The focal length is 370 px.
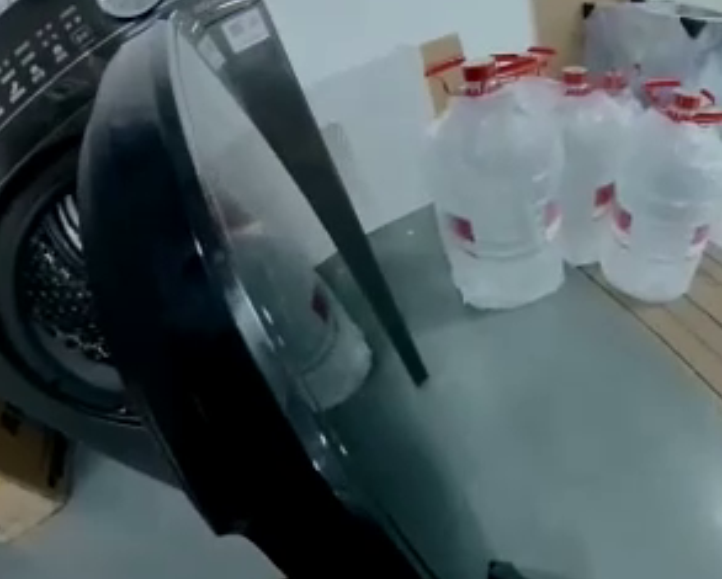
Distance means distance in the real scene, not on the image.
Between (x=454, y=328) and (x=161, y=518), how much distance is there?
92.0 centimetres

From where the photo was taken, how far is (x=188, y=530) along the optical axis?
77.1cm

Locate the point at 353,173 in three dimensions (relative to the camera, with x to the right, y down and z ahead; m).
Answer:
(-0.028, -0.363, 1.201)

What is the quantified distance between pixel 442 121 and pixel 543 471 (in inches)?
26.57

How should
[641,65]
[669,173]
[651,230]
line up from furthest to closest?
[641,65] → [651,230] → [669,173]

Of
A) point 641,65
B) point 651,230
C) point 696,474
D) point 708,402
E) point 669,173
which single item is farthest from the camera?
point 641,65

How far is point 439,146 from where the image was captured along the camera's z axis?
69.8 cm

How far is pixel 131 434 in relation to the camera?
58.1 cm

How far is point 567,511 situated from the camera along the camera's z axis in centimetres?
48.0

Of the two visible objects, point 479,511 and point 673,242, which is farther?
point 673,242

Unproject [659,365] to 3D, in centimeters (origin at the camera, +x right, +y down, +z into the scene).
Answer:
(62.7, 13.2, 61.7)

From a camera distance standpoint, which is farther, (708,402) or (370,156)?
(370,156)

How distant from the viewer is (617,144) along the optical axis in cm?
76.1

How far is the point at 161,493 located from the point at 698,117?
1.552 metres

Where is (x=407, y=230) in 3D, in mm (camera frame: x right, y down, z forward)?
(151, -199, 1257)

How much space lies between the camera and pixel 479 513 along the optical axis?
531mm

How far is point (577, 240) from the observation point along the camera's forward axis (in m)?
0.936

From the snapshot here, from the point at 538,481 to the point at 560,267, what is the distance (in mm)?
531

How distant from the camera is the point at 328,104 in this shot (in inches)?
42.27

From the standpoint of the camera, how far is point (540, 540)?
0.465 m

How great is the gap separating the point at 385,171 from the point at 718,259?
1113 millimetres

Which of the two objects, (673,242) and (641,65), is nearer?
(673,242)

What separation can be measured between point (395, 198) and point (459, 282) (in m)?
0.500
